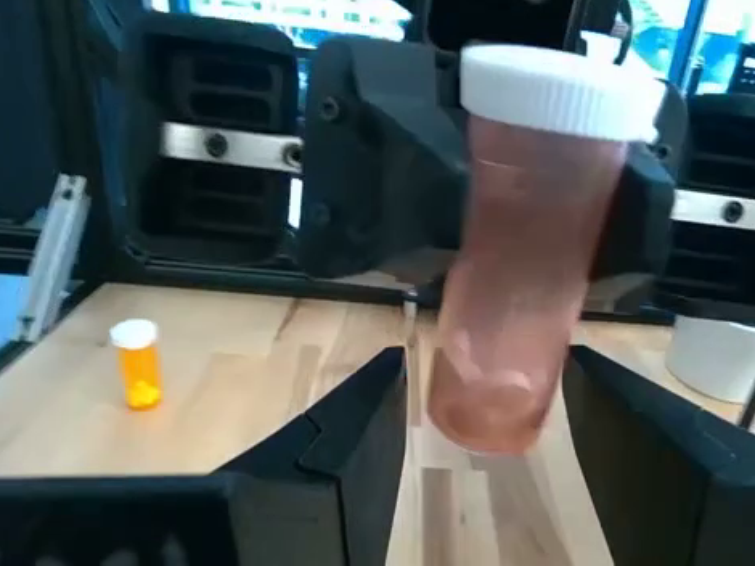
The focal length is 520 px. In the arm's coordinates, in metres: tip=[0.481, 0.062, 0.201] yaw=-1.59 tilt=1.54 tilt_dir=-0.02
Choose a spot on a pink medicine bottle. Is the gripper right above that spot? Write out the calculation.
Pink medicine bottle: at (559, 106)
Where the gripper would land: (495, 366)
Gap right in the image ≈ 0.004 m
Gap up in the image ≈ 0.005 m
Image right, in the arm's axes = (cos(yaw), sin(yaw)) = (cos(-1.59), sin(-1.59)) = (-0.019, -1.000)
Image up, in the arm's axes = (-sin(yaw), cos(yaw)) = (1.000, -0.019)
Move = gap right · image right + gap up · image up = 0.004 · (-0.019, -1.000) + 0.005 · (1.000, -0.019) = (0.005, -0.004) m
New position = tip + move = (0.481, 0.062) + (0.005, -0.004) = (0.486, 0.058) m
Length of the move = √(0.005² + (-0.004)²) = 0.006 m
Lined up (within 0.02 m)? 0.006 < 0.02, so yes
